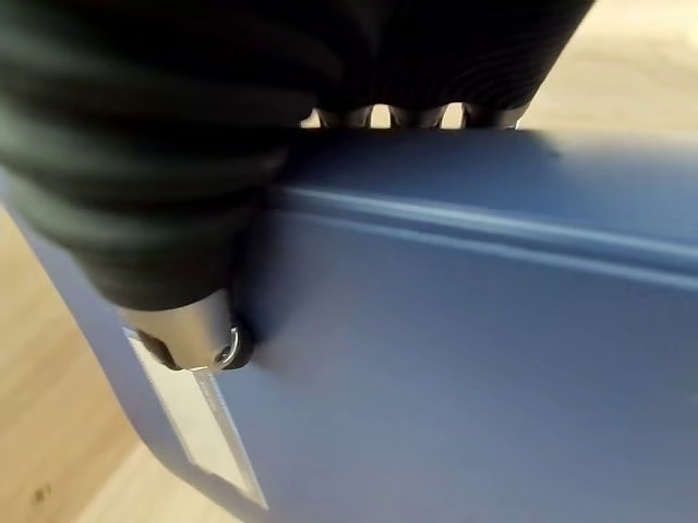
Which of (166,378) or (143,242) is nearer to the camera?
(143,242)

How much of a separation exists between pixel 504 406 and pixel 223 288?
6.7 centimetres

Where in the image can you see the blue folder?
[458, 361]

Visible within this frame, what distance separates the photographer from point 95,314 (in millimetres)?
132

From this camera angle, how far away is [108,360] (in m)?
0.151

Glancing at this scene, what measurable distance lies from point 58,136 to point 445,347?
3.03 inches

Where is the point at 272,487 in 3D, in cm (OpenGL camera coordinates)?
(-2.5, -8.6, -14.1)

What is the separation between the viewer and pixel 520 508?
8.4 centimetres

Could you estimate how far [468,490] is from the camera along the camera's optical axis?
8.9cm

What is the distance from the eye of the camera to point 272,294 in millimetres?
89

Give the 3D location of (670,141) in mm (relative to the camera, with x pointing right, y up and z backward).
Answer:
(65, 27, -66)

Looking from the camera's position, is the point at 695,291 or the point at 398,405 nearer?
the point at 695,291

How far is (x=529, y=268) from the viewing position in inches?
2.24

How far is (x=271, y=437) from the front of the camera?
4.87 inches

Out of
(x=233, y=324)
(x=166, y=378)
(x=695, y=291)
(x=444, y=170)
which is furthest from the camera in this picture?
(x=166, y=378)

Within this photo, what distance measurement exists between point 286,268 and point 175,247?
0.084 ft

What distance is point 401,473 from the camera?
9.7 centimetres

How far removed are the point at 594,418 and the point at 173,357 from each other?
93mm
